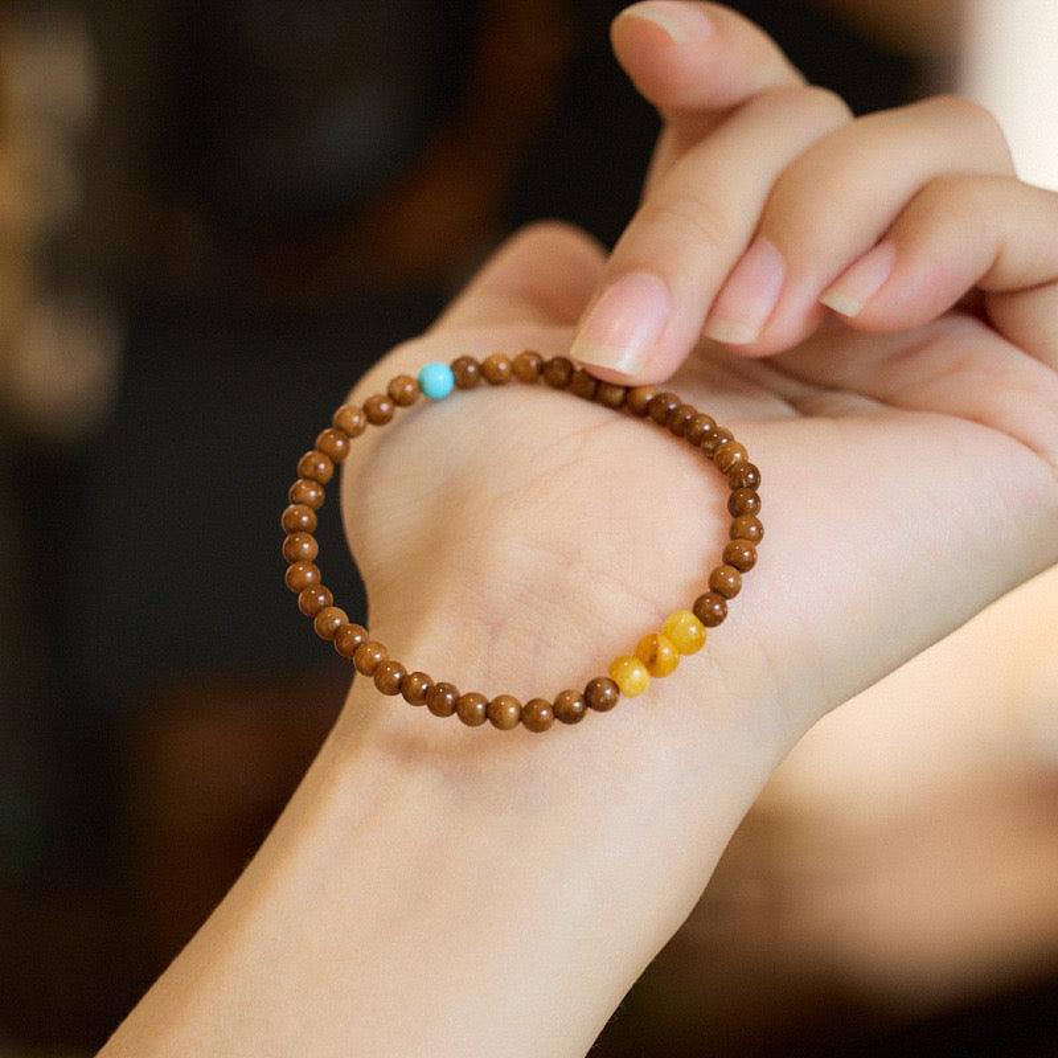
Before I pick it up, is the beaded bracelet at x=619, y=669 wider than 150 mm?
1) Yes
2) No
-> 2
